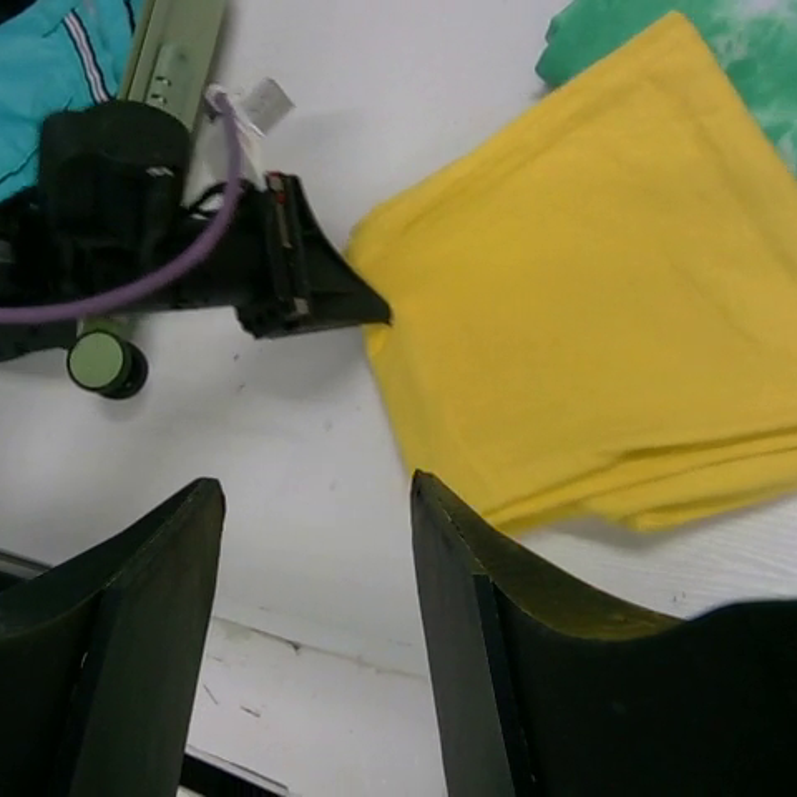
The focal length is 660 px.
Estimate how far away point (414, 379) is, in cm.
44.6
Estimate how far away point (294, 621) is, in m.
0.478
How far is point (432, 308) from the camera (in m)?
0.440
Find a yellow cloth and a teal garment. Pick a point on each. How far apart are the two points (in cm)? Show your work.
Yellow cloth: pixel (625, 341), depth ~ 38.3 cm
Teal garment: pixel (791, 53), depth ~ 37.9 cm
Gap across the image ~ 19.3 cm
Depth gap = 38.3 - 37.9 = 0.4 cm
Straight-line distance = sqrt(gap across the image**2 + depth gap**2) = sqrt(19.3**2 + 0.4**2) = 19.3 cm
